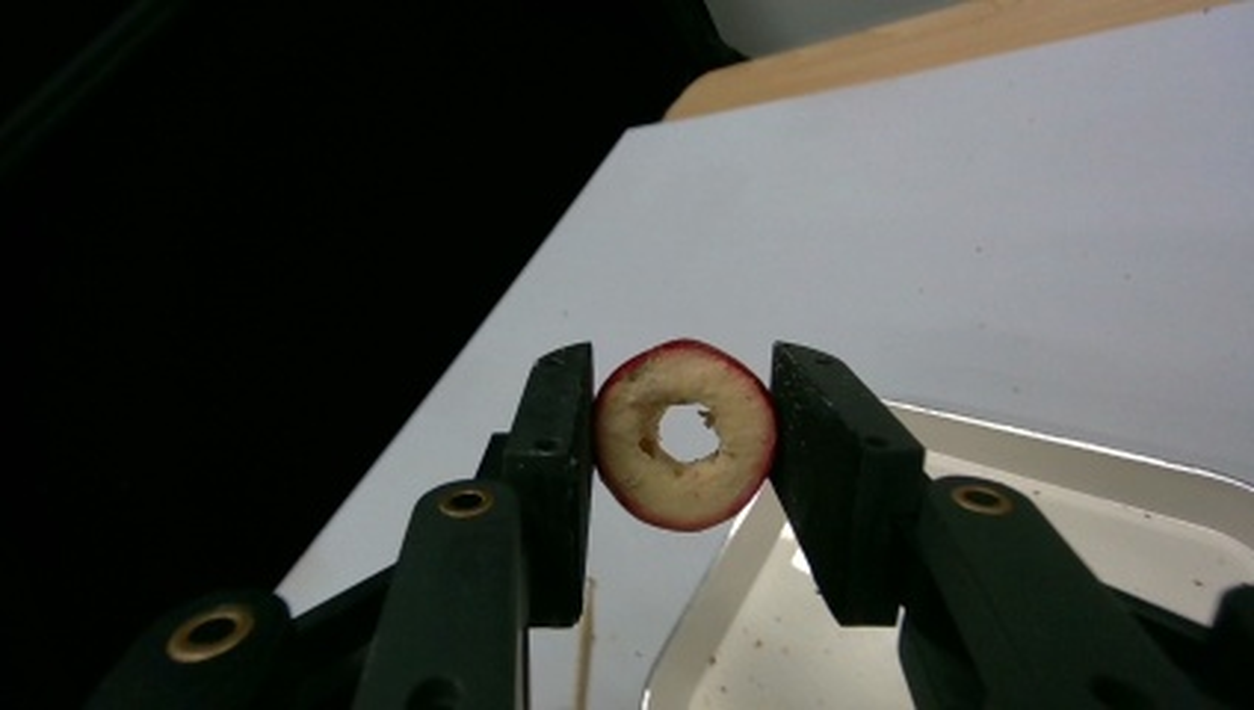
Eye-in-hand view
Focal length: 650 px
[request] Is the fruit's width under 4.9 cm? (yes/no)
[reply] yes
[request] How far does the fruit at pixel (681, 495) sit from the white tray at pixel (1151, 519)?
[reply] 17.1 cm
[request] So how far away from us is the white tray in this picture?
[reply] 17.7 cm
